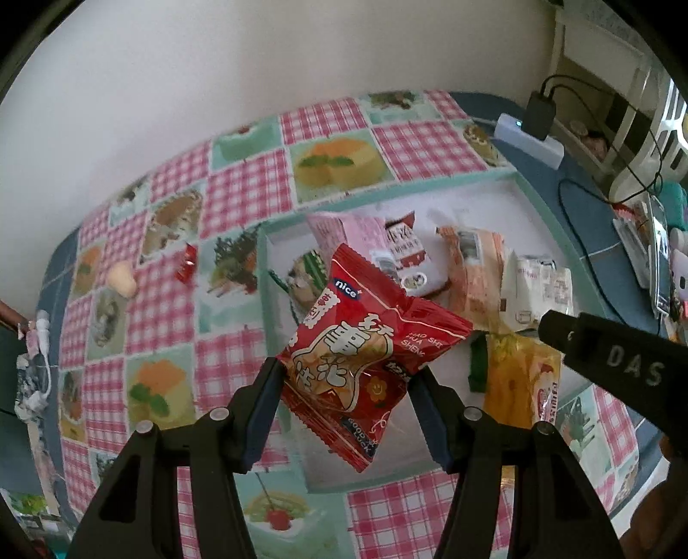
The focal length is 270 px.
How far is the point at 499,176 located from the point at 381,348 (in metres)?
0.268

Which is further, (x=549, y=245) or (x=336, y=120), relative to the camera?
(x=336, y=120)

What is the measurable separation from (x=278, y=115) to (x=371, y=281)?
1.278 feet

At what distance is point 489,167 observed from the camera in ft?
0.899

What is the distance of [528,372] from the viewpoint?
0.386 feet

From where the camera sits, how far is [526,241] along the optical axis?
0.225m

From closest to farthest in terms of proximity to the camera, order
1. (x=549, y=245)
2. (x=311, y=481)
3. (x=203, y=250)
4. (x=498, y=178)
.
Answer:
(x=311, y=481)
(x=549, y=245)
(x=498, y=178)
(x=203, y=250)

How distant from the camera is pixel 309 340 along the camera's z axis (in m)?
0.097

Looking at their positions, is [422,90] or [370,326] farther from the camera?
[422,90]

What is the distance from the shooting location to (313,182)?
29.4 cm

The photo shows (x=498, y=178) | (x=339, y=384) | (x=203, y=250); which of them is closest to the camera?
(x=339, y=384)

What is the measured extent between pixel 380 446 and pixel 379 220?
0.562 ft

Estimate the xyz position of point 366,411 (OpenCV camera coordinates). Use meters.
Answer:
(0.009, 0.044, 0.093)

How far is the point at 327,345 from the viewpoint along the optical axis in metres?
0.094

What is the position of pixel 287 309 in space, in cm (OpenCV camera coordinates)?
(-4.7, 1.2, 22.3)

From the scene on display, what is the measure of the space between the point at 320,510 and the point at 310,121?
18.36 inches

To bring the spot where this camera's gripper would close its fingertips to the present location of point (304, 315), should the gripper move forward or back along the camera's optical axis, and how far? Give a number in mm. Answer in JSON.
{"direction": "forward", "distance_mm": 83}

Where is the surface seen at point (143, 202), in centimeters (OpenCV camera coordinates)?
(-34.2, -16.0, 33.8)

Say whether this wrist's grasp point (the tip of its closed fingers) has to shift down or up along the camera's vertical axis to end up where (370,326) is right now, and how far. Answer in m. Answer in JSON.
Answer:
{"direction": "up", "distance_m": 0.024}

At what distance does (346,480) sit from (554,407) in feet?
0.505

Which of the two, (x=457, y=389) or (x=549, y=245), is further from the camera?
(x=549, y=245)

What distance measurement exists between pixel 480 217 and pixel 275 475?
1.025 ft

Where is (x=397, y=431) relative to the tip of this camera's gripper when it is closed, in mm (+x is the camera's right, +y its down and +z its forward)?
(42, 68, 47)

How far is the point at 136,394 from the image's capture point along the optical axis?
21.7 cm

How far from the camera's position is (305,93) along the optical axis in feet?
1.153

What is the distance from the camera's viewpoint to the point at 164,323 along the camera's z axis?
0.811 feet

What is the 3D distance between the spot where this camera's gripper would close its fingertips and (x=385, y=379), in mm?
39
